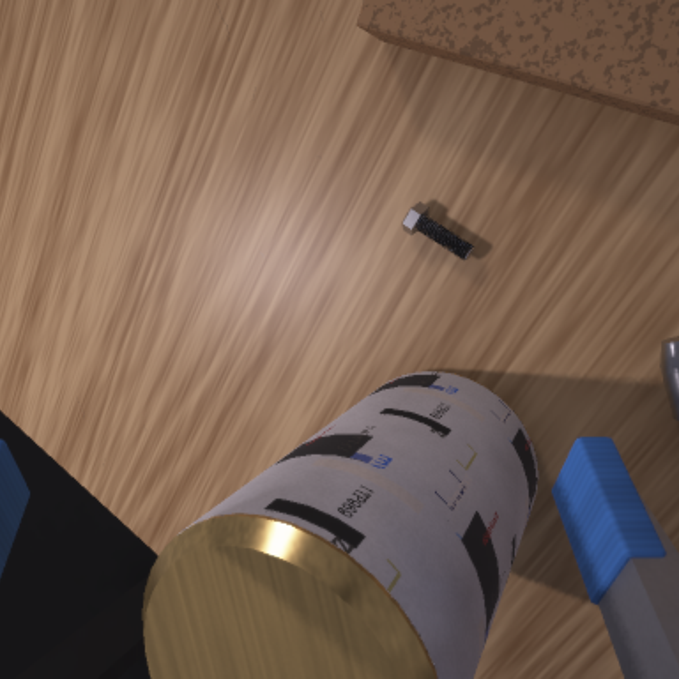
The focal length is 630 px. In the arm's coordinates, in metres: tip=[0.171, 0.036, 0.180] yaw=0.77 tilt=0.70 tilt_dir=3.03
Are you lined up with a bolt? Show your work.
Bolt: pixel (435, 232)
Going straight down, the gripper lands at: (453, 341)
Gap right in the picture ≈ -0.006 m
Gap up in the picture ≈ 0.036 m
Picture right, in the arm's axes = (cos(yaw), sin(yaw)) = (cos(0.77), sin(0.77)) = (0.718, 0.696)
Picture up, in the arm's axes = (-sin(yaw), cos(yaw)) = (-0.696, 0.718)
Move = gap right × picture right + gap up × picture up = -0.006 × (0.718, 0.696) + 0.036 × (-0.696, 0.718) = (-0.029, 0.022) m
Goal = tip + move = (0.171, 0.036) + (-0.029, 0.022) = (0.142, 0.058) m
Length of the move = √((-0.029)² + 0.022²) = 0.036 m
Lined up (within 0.02 m)? 0.036 ≥ 0.02, so no
